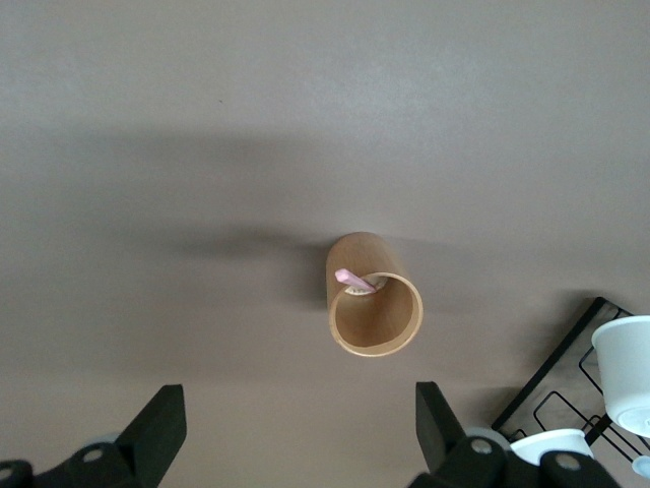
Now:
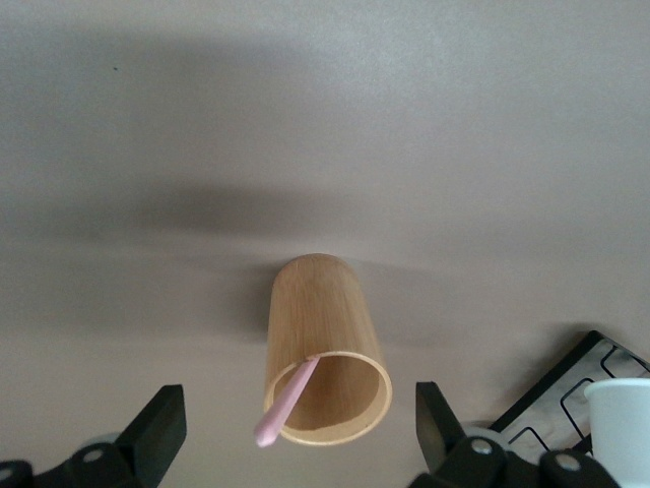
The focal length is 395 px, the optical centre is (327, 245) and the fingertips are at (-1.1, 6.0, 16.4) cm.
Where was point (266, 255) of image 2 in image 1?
[320, 237]
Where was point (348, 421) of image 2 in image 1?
[391, 340]
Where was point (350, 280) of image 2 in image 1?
[388, 247]
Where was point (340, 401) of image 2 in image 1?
[384, 326]
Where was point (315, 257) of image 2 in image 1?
[359, 233]
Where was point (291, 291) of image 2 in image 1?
[343, 251]
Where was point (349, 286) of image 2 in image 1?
[387, 248]
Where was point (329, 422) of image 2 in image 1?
[376, 342]
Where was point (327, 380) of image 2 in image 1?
[373, 312]
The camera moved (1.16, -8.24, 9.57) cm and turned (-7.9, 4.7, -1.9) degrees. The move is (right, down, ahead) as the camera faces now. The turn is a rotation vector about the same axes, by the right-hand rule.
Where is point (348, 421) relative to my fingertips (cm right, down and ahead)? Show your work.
In image 1: (391, 340)
Lens distortion: small
With the camera's turn undone = (391, 340) rotated by (7.9, -4.7, 1.9) degrees = (355, 285)
Parallax in y = 285 - 421 = -136 px
Pixels from centre = 285 - 245 = 40 px
Depth = (focal length * move down - pixels from centre * move ahead) / parallax = (395 * (-8.24) - 40 * 9.57) / (-136) = (-3254.8 - 382.8) / (-136) = -3637.6 / (-136) = 26.7 cm
Right of the camera = (x - centre x) * depth / focal length = (348 - 327) * 26.7 / 395 = 1.4 cm
Down from the camera = (y - centre y) * depth / focal length = (421 - 245) * 26.7 / 395 = 11.9 cm
Offset = (right, down, depth) - fingertips = (1.4, 11.9, 26.7) - (-1.1, 6.0, 16.4) = (2.5, 5.9, 10.3) cm
If I closed now, would that point be between the fingertips? no
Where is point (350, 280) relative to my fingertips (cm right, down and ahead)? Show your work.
In image 1: (388, 247)
Lens distortion: small
With the camera's turn undone = (388, 247) rotated by (7.9, -4.7, 1.9) degrees = (356, 194)
Parallax in y = 194 - 280 = -86 px
Pixels from centre = 194 - 245 = -51 px
Depth = (focal length * move down - pixels from centre * move ahead) / parallax = (395 * (-8.24) - (-51) * 9.57) / (-86) = (-3254.8 - (-488.07)) / (-86) = -2766.73 / (-86) = 32.2 cm
Right of the camera = (x - centre x) * depth / focal length = (350 - 327) * 32.2 / 395 = 1.9 cm
Down from the camera = (y - centre y) * depth / focal length = (280 - 245) * 32.2 / 395 = 2.9 cm
Offset = (right, down, depth) - fingertips = (1.9, 2.9, 32.2) - (-1.1, 6.0, 16.4) = (3.0, -3.1, 15.8) cm
If I closed now, would that point be between the fingertips? no
